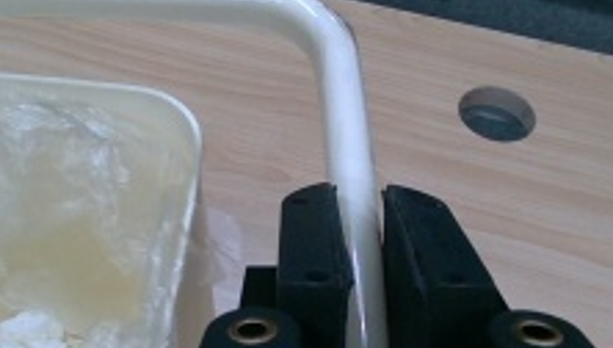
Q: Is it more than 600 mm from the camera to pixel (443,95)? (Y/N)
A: N.
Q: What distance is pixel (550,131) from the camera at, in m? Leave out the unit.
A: 0.382
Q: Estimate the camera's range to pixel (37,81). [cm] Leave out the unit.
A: 19.1
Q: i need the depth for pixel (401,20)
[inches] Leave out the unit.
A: 17.5
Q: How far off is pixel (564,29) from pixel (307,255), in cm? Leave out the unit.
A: 158.2
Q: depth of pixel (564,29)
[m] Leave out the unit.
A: 1.483
